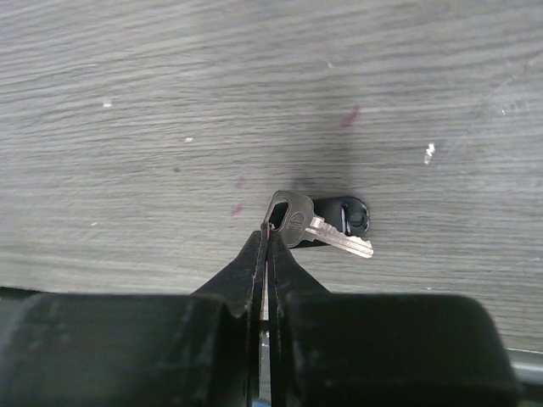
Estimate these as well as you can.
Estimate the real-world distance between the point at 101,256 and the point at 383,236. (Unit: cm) 17.5
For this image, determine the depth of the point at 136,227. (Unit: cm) 19.7
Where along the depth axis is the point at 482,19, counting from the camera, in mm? 115
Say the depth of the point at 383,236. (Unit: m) 0.154
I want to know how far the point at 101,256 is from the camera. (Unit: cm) 21.5
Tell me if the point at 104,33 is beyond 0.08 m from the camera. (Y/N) Y
